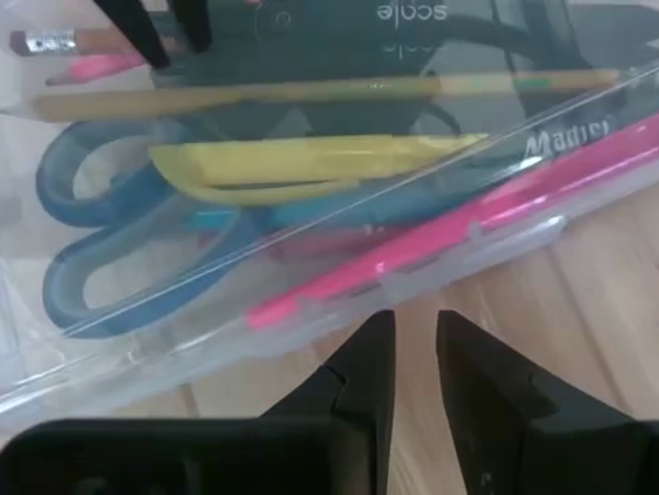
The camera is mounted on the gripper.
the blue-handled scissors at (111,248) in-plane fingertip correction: 4 in to the left and 0 in up.
